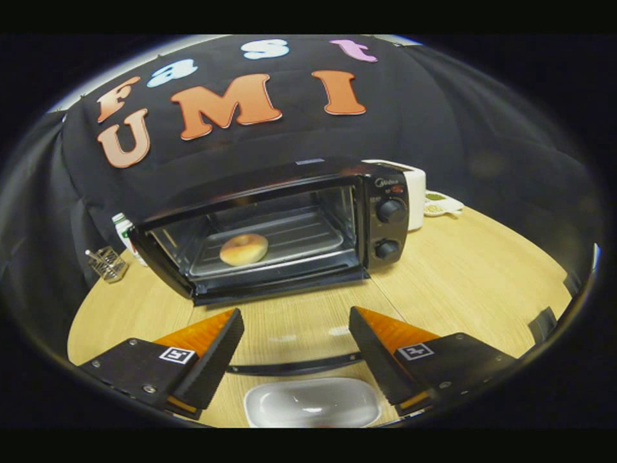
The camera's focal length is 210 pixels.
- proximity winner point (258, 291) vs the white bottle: Point (258, 291)
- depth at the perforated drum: Not found
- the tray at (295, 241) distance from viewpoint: 13 in
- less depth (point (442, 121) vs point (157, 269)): Point (157, 269)
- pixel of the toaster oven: (276, 225)
